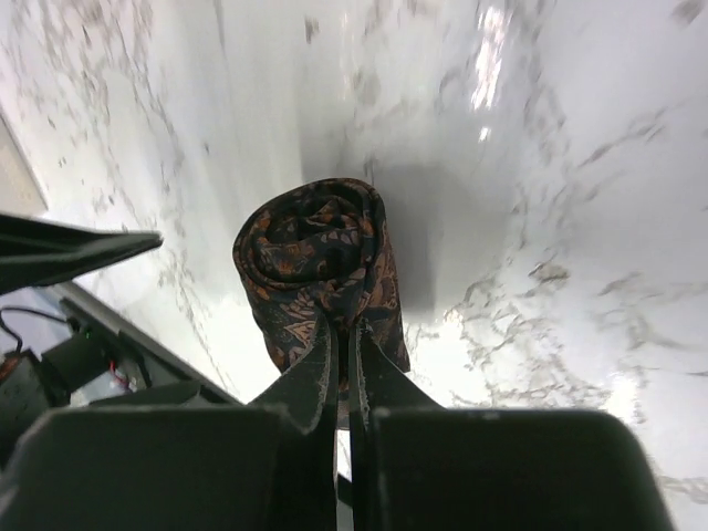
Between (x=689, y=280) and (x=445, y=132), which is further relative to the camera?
(x=445, y=132)

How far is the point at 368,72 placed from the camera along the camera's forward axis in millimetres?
160

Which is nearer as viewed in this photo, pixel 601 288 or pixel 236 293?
pixel 601 288

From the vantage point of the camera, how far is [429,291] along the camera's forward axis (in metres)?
0.191

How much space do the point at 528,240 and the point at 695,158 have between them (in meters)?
0.052

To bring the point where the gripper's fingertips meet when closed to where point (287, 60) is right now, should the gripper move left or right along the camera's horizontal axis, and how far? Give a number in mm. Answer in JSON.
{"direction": "left", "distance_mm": 25}

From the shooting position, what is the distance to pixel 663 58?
0.356ft

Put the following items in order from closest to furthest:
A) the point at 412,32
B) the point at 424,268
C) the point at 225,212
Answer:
the point at 412,32
the point at 424,268
the point at 225,212

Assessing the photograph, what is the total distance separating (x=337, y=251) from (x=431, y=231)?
5.2cm

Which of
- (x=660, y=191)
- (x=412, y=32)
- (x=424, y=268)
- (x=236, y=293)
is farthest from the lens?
(x=236, y=293)

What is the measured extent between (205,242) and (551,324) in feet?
0.724

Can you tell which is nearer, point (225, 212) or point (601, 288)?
point (601, 288)

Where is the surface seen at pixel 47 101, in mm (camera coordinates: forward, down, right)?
(343, -132, -244)

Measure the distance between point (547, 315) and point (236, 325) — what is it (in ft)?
0.747

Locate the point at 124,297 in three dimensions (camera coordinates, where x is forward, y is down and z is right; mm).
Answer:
(448, 32, -237)

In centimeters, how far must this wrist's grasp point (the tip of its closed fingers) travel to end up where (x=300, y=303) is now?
2.1

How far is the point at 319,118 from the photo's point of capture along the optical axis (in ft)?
0.603

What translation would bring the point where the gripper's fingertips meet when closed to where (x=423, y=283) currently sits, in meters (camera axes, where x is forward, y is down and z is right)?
(0.042, -0.013, 0.033)

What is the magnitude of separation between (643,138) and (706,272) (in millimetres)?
43

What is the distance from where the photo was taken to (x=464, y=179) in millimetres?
157

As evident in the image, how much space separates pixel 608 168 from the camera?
0.127 meters

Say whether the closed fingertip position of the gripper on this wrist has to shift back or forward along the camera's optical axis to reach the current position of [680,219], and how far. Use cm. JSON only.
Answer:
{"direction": "back", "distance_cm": 2.7}

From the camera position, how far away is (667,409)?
149 millimetres

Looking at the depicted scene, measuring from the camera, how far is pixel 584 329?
0.155 meters

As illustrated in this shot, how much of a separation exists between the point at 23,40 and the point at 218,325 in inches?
10.07

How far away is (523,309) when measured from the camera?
16.6cm

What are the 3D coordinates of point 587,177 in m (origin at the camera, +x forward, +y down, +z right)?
(0.131, -0.027, 0.072)
